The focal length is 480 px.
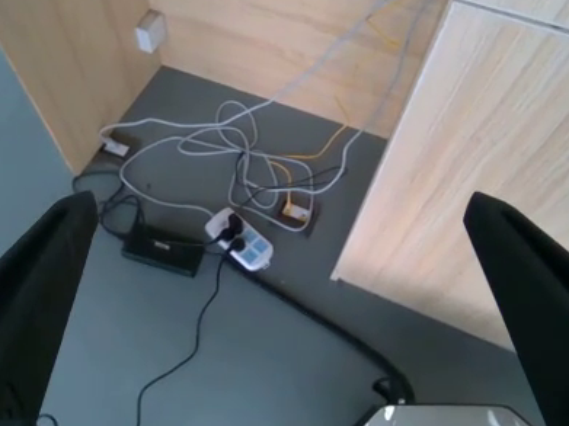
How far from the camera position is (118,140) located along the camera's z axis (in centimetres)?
122.9

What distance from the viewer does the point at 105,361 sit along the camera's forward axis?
983mm

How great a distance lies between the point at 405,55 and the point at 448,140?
502mm

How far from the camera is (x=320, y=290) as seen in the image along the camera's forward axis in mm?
1107

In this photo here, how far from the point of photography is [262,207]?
1178 millimetres

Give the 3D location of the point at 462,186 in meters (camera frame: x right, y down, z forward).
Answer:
(0.251, -0.037, 0.707)

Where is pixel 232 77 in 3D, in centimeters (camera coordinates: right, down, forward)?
(-14.6, -36.8, 130.7)

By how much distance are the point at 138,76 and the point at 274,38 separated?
1.270 ft

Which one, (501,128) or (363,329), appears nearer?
(501,128)

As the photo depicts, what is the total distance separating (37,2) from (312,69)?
0.62 metres

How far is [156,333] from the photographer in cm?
102.2

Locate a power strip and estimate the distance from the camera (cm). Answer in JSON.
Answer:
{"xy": [249, 250], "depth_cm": 111.6}

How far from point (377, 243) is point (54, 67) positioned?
751 mm

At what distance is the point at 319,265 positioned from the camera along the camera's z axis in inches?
44.61

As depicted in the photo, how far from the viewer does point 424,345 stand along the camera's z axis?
3.523 ft

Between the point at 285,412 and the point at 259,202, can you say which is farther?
the point at 259,202

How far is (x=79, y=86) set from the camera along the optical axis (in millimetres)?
1066
